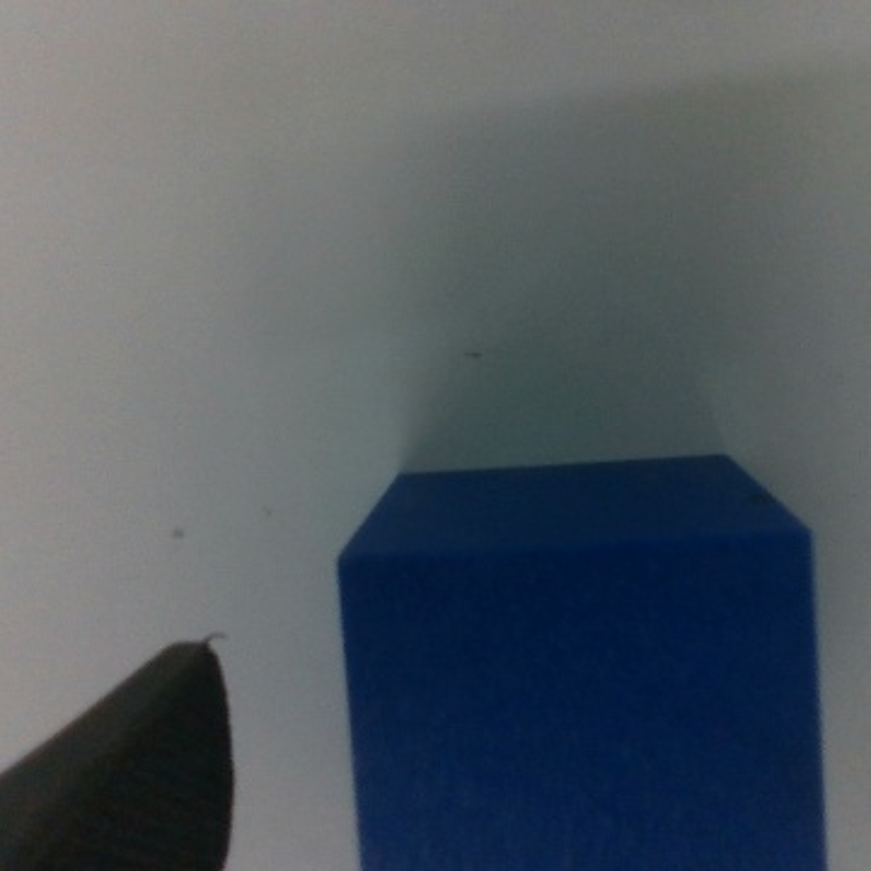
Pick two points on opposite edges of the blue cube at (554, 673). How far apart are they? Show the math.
Actual span ≈ 5.1 cm
Opposite edges: (349, 685), (813, 660)
Span in pixels = √((813 − 349)² + (685 − 660)²) = 465 px
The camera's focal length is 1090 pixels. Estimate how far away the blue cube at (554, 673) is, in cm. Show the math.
Distance from the camera = focal length × actual span ÷ span in pixels = 1090 × 5.1 ÷ 465 = 12.0 cm
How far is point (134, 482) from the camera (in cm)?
16.5
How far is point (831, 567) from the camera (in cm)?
16.5
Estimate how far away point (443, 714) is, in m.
0.12
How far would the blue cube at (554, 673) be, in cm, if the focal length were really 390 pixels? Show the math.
Distance from the camera = focal length × actual span ÷ span in pixels = 390 × 5.1 ÷ 465 = 4.3 cm
